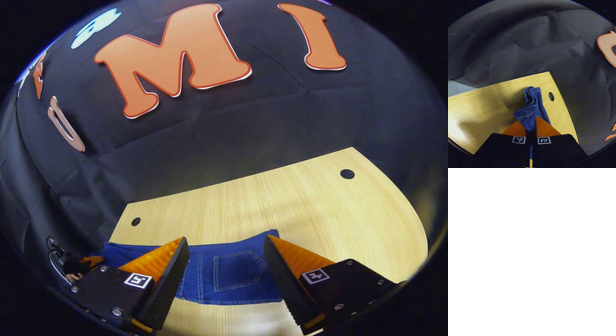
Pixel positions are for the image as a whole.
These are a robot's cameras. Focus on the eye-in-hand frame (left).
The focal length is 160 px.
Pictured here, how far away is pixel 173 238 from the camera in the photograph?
17.20 inches

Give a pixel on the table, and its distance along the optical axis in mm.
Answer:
(298,207), 382 mm

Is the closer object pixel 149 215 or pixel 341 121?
pixel 341 121

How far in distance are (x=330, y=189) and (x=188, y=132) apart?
0.452 metres

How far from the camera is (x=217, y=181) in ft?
1.894

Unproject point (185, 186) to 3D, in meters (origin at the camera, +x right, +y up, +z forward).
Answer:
(-0.150, -0.080, 0.589)

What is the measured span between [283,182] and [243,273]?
33.1 centimetres

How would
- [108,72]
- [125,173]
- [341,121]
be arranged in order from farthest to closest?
[125,173]
[341,121]
[108,72]

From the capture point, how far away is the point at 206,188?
1.947ft

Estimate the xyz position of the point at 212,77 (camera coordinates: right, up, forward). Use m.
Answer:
(-0.026, 0.245, 0.316)

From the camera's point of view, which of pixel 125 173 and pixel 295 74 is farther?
pixel 125 173

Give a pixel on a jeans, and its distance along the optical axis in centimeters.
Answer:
[224, 271], 27.8 centimeters

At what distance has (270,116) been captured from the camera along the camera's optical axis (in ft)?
1.298

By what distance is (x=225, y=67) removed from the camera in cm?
29.9

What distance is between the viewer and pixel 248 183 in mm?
539

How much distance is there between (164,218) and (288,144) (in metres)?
0.524

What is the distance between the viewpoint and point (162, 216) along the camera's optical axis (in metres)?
0.542

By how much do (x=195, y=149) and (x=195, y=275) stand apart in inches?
15.50

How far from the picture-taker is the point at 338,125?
0.410 metres
